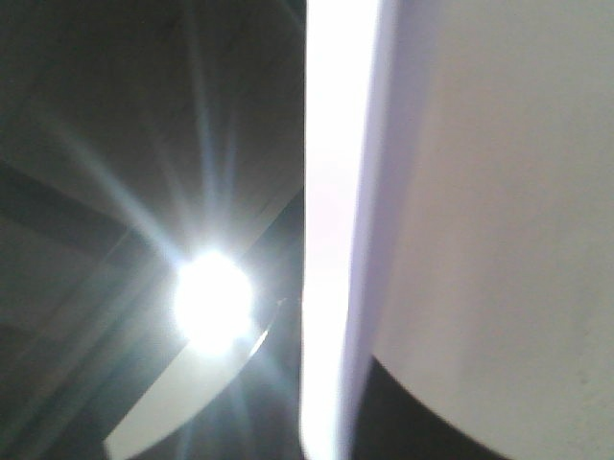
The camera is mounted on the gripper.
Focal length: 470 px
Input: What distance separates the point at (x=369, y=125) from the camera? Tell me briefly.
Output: That's 7.1 centimetres.
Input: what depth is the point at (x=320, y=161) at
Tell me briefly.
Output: Roughly 7.8 centimetres from the viewpoint.
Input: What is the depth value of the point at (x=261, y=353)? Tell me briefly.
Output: 8.8 centimetres, roughly.
